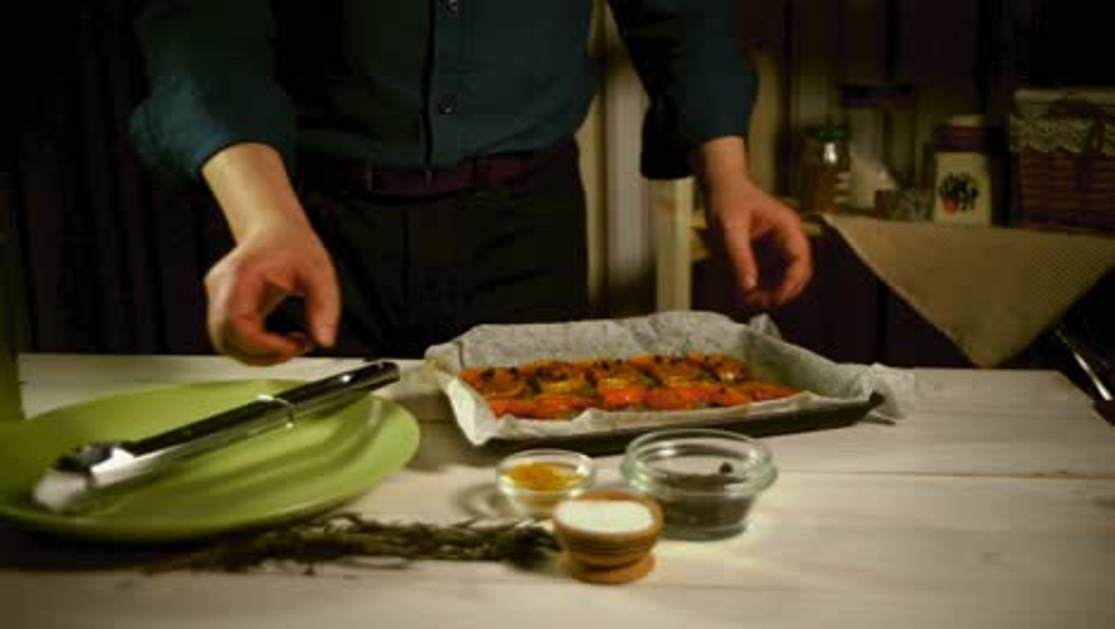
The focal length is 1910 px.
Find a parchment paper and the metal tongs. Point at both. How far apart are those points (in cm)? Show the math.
Parchment paper: at (653, 341), depth: about 162.3 cm
Metal tongs: at (196, 439), depth: about 122.3 cm
Offset in the image plane: about 31.7 cm
Depth offset = 162.3 - 122.3 = 40.0 cm
Total distance = sqrt(offset in the image plane^2 + depth offset^2) = sqrt(31.7^2 + 40.0^2) = 51.0 cm
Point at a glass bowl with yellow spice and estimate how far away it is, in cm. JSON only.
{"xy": [542, 480], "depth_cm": 123.6}
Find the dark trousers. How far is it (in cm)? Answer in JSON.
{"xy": [453, 256], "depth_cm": 185.3}
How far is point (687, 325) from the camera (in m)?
1.622
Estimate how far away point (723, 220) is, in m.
1.613
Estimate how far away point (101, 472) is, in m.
1.175
